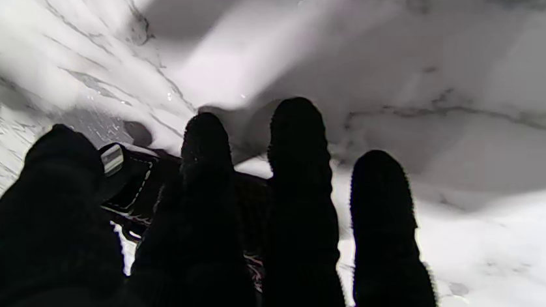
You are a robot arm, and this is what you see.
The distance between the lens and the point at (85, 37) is five inches.
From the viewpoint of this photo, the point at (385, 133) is four inches away.
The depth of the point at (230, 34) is four inches.
